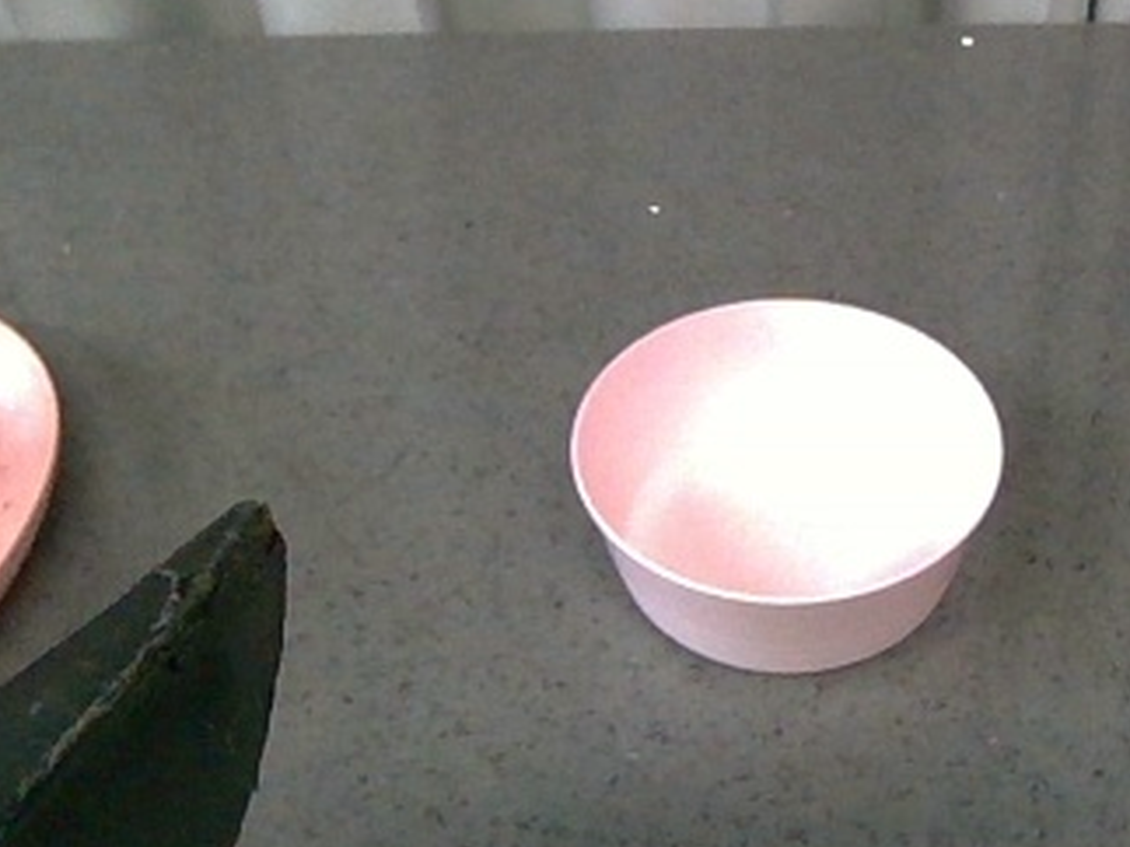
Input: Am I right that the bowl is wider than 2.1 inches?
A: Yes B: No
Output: A
